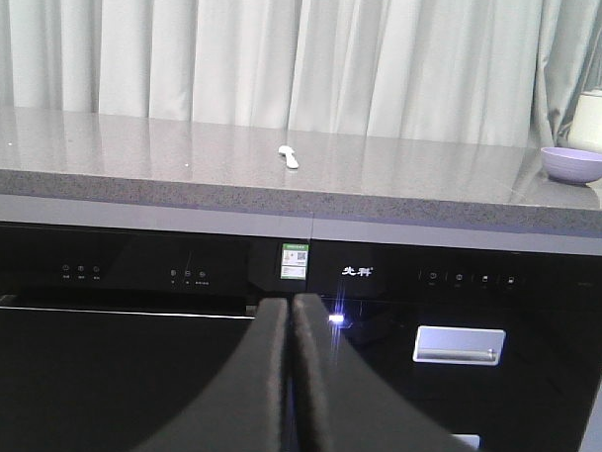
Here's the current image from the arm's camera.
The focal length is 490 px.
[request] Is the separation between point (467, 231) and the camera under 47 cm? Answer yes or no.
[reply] no
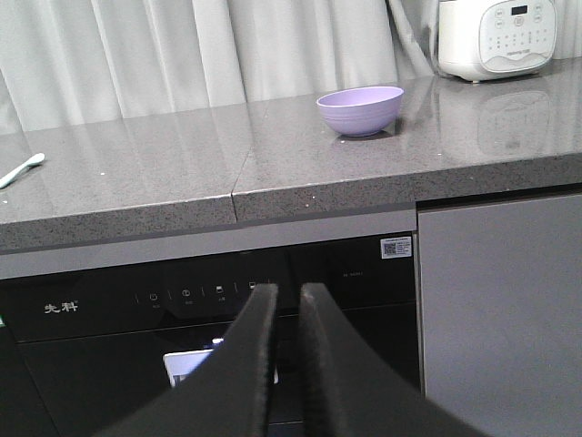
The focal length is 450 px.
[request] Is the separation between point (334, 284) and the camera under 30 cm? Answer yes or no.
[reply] no
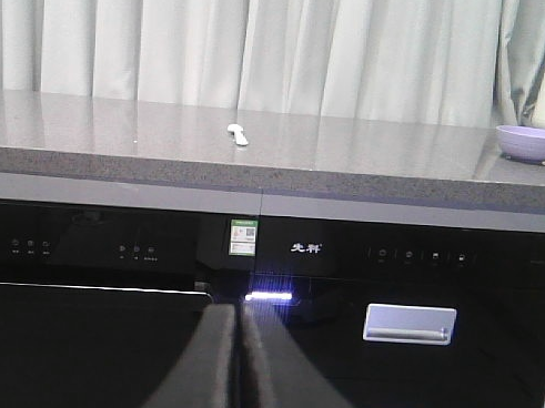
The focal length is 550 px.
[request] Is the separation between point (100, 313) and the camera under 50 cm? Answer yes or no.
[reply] no
